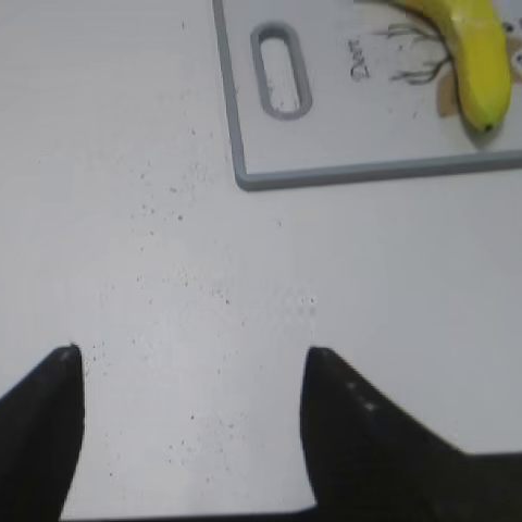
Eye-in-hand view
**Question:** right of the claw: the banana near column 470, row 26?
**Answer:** yep

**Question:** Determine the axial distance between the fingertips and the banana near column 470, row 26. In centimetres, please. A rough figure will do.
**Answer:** 35 centimetres in the pointing direction.

